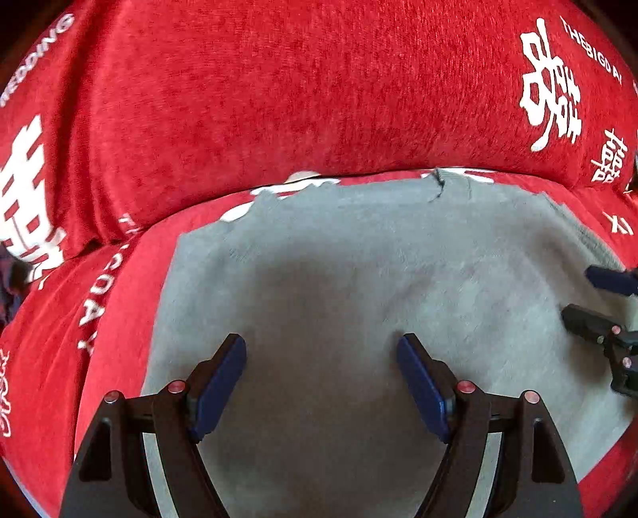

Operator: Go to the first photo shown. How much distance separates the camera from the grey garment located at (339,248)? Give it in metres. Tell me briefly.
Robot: About 0.177 m from the camera.
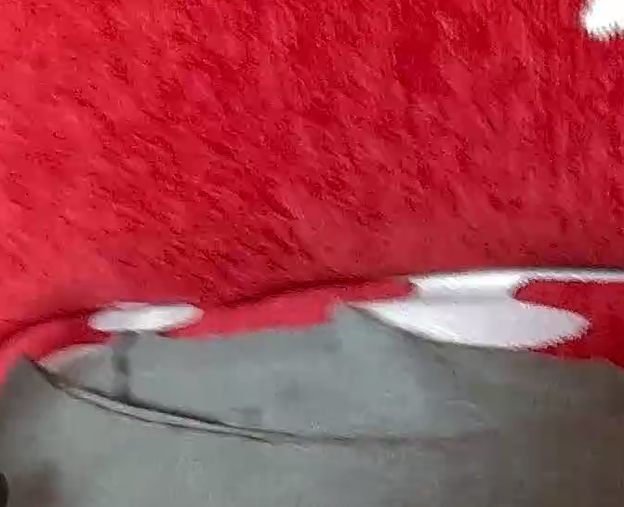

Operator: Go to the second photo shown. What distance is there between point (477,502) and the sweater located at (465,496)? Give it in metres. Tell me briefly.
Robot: ~0.004 m
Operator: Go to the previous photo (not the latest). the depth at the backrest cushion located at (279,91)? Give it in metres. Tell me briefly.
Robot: Somewhere near 0.161 m.
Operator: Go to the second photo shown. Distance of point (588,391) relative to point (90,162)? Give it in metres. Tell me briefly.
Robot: About 0.203 m.
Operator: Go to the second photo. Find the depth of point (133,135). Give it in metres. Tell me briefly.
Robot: 0.206 m, roughly.
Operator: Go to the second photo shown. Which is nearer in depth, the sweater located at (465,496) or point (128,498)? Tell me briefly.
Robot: The nearer one is the sweater located at (465,496).
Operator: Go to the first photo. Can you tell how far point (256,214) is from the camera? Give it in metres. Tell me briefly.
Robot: 0.211 m or so.
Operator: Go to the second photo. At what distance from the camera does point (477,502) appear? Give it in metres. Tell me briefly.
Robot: I'd say 0.134 m.
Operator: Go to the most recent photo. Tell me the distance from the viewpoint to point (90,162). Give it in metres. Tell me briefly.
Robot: Around 0.223 m.
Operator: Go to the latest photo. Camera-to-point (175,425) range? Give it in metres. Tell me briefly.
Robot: It's roughly 0.213 m from the lens.
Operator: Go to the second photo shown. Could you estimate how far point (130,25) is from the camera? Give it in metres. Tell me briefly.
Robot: That's 0.183 m.
